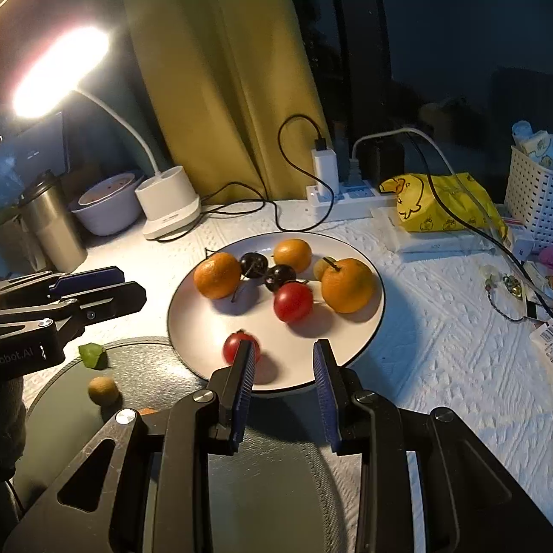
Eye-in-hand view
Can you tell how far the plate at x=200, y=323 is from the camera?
roughly 21.8 centimeters
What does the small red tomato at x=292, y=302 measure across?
roughly 3.0 centimeters
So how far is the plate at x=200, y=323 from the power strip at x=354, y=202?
roughly 23.2 centimeters
